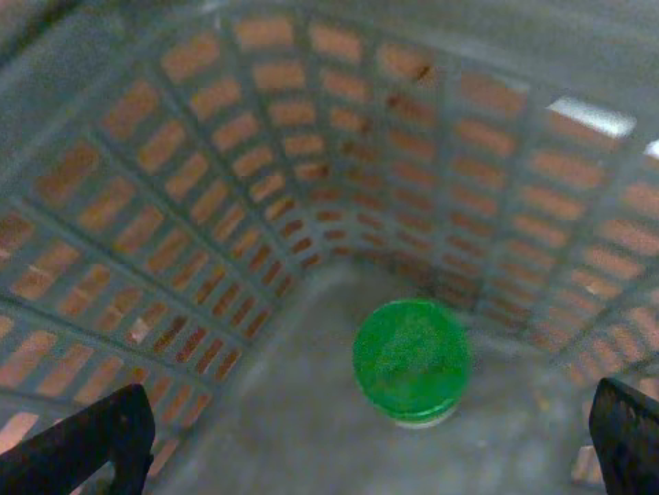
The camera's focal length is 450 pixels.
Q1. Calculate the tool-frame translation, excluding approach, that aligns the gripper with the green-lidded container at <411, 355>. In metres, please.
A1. right by 0.021 metres / down by 0.094 metres

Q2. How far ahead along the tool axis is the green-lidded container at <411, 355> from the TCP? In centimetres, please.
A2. about 13.0 centimetres

